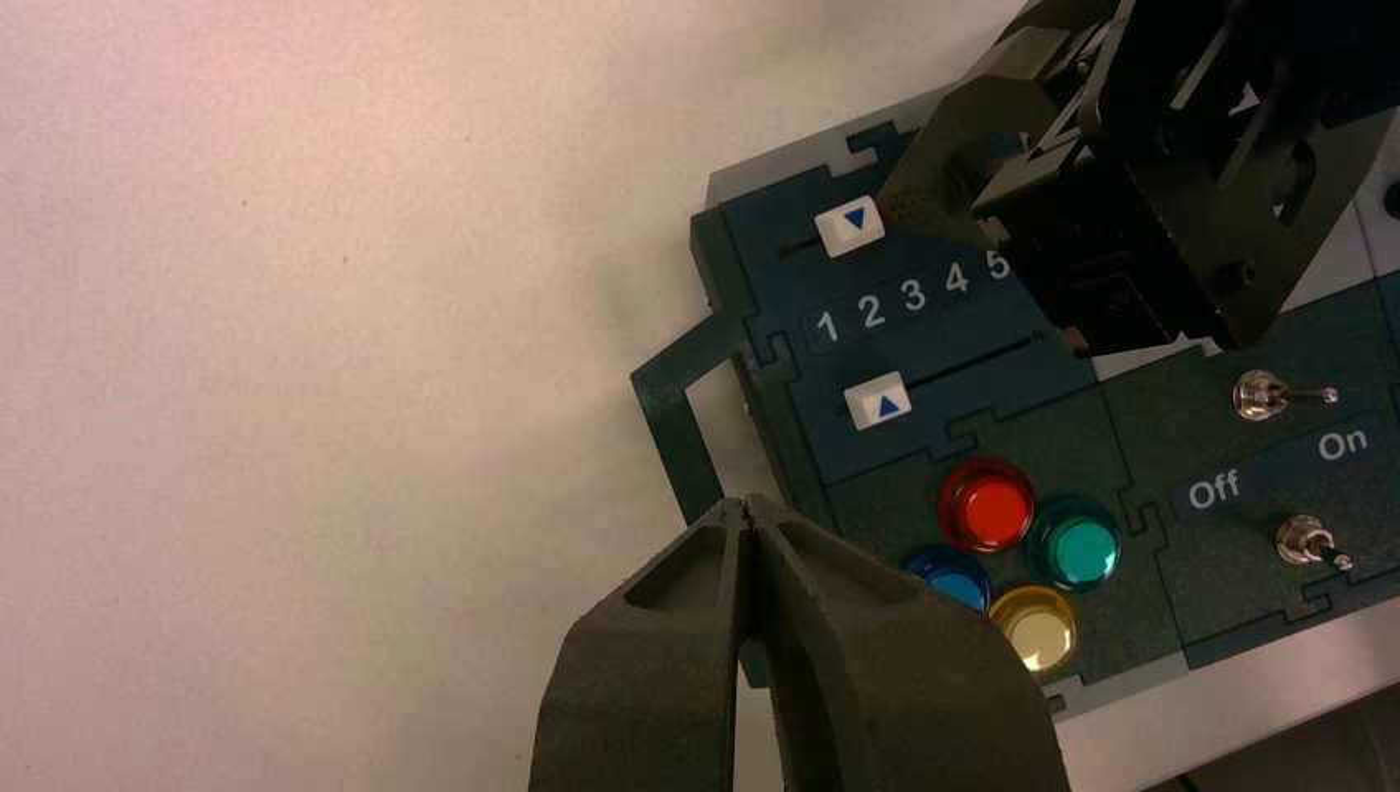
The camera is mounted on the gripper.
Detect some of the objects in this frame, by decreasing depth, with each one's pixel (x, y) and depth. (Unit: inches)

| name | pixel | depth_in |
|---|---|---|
| dark green control panel | [1250, 499] | 9.6 |
| metal toggle switch | [1301, 540] | 9.4 |
| yellow push button | [1039, 622] | 9.4 |
| metal toggle switch | [1257, 395] | 9.4 |
| green push button | [1077, 543] | 9.3 |
| red push button | [984, 505] | 9.2 |

